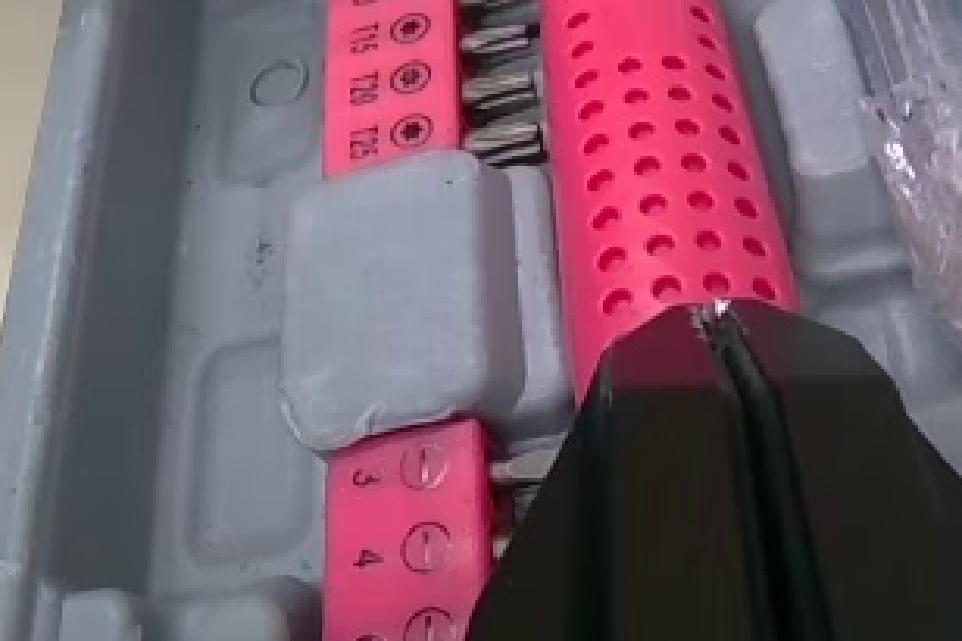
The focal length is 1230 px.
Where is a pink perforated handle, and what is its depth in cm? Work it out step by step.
Pixel: (635, 35)
Opposite edges: (544, 103), (739, 79)
Apparent size = sqrt((739 - 544)^2 + (103 - 79)^2) = 196 px
Actual size: about 2.1 cm
Depth = focal length * actual size / apparent size = 1230 * 2.1 / 196 = 13.2 cm
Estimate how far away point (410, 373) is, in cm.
11.9
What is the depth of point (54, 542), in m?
0.120
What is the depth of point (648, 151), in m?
0.124
